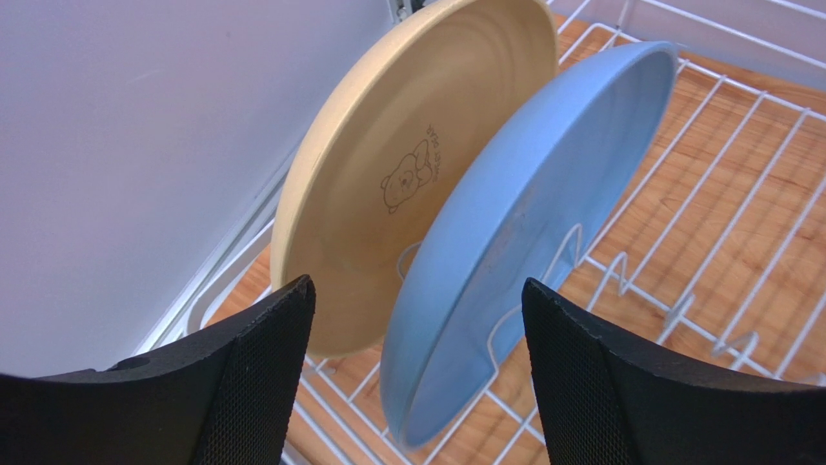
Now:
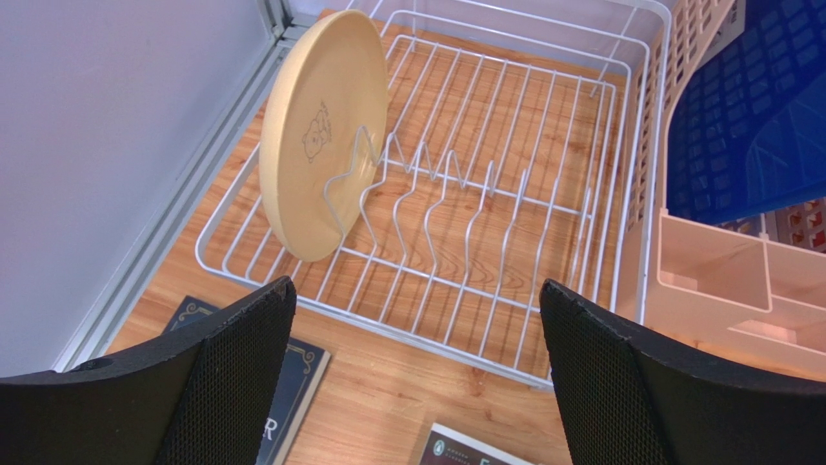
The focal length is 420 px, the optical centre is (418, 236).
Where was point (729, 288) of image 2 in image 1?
out of view
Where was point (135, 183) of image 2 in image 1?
[200, 208]
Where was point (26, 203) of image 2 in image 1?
[52, 243]
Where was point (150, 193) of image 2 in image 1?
[219, 218]
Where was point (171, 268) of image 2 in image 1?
hidden
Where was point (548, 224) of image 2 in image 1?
hidden
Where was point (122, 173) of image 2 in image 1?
[183, 198]
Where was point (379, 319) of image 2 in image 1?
out of view
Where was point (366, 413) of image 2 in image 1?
out of view
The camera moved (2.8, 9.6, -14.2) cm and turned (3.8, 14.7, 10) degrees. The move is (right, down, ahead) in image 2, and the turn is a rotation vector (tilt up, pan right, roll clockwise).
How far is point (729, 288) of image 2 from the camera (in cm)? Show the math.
Same point in image 1: out of view, so can't triangulate
Depth ~ 35.0 cm
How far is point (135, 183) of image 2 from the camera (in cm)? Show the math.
Same point in image 1: (200, 208)
Lens distortion: small
Corrected for the turn = (200, 208) rotated by (-3.8, -14.7, -10) degrees = (39, 290)
Shift in y = 290 - 183 = 107 px
Pixels from centre = 290 - 236 = 54 px
Depth = (focal length * move down - pixels from centre * move ahead) / shift = (420 * 9.6 - 54 * (-14.2)) / 107 = (4032 - (-766.8)) / 107 = 4798.8 / 107 = 44.8 cm
